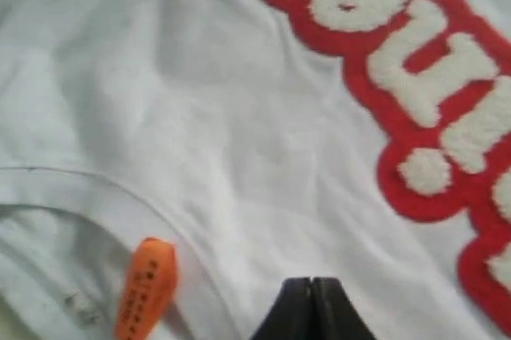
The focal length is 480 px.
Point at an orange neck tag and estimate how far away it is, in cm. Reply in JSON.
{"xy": [151, 277], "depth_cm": 17.2}
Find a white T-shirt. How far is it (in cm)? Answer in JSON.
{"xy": [167, 110], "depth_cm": 23.5}
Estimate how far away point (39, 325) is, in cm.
21.5
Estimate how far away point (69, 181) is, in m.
0.232
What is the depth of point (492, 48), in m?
0.213
